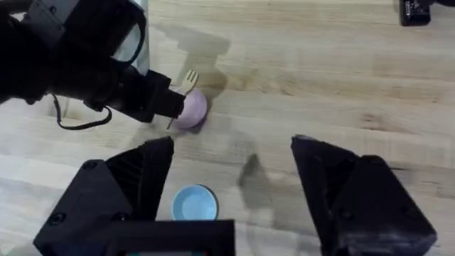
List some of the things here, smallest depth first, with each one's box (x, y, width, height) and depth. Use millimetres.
- light blue bowl: [172, 185, 46, 35], 445 mm
- pink cup: [173, 88, 35, 41], 477 mm
- wooden fork: [167, 70, 32, 59], 497 mm

